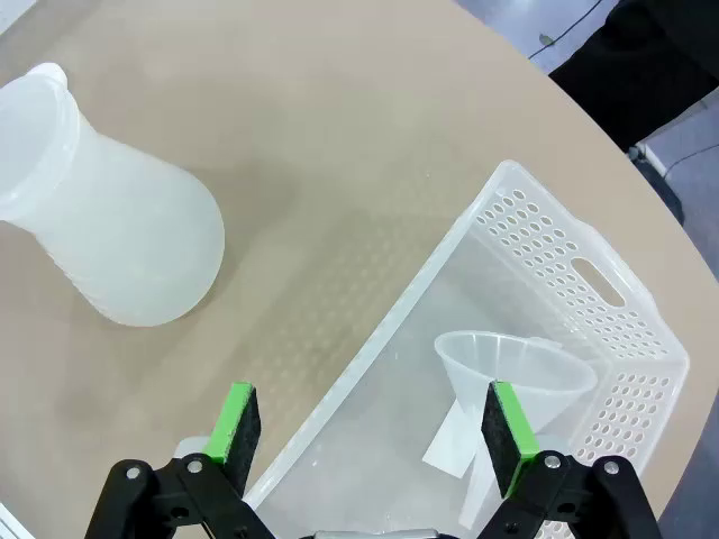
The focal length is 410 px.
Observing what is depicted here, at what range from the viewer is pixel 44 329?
224 mm

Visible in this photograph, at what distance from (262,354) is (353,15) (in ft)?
0.922

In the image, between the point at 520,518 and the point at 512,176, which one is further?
the point at 512,176

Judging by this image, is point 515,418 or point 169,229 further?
point 169,229

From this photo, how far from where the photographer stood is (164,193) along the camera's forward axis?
17.1cm

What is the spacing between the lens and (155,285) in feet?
0.626

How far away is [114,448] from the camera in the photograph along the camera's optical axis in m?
0.222

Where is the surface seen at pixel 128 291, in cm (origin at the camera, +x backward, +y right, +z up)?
(-17.9, -11.4, -0.8)

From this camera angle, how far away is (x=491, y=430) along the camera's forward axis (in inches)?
4.80

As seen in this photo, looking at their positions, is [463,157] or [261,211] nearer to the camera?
[261,211]

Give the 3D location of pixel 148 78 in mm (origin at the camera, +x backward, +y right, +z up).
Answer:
(-261, -164, 153)

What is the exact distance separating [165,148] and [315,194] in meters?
0.114

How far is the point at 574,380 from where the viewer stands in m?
0.275

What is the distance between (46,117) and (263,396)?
204 mm

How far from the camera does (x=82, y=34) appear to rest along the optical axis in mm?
255

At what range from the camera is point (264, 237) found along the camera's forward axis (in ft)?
0.857

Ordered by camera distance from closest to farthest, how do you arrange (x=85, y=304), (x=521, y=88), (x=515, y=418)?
(x=515, y=418) → (x=85, y=304) → (x=521, y=88)

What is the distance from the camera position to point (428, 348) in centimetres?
27.0

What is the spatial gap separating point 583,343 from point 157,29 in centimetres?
43.7

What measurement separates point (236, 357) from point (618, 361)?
0.300 meters

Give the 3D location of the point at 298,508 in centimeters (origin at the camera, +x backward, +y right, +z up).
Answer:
(-23.9, -4.2, -15.6)

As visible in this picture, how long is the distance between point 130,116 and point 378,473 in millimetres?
311

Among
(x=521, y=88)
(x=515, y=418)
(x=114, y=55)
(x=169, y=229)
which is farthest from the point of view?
(x=521, y=88)
